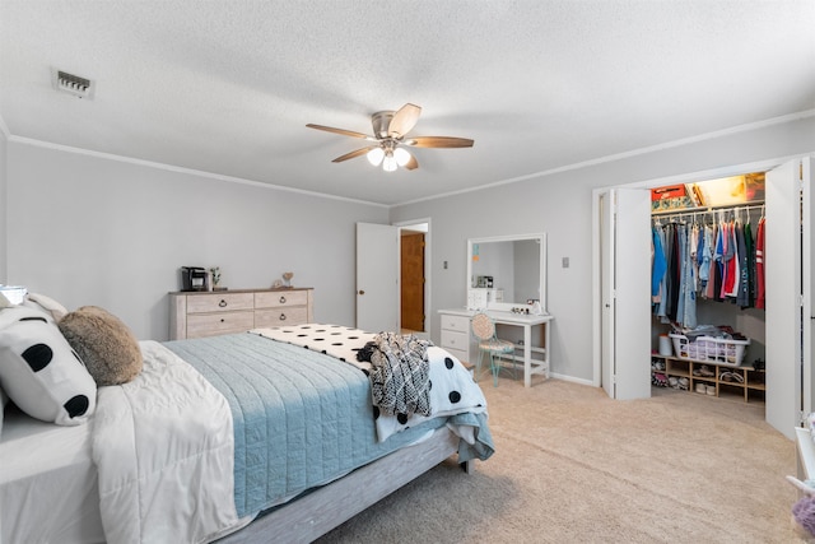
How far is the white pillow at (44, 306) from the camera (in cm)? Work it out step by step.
Edge pixels: (26, 293), (65, 316)
Real size ≈ 23.0 cm
Size in the image = √((65 - 26)² + (316 - 293)²) = 45 px
Focal length ≈ 360 px
Depth = focal length · real size / size in the image = 360 · 23.0 / 45 = 184.0 cm
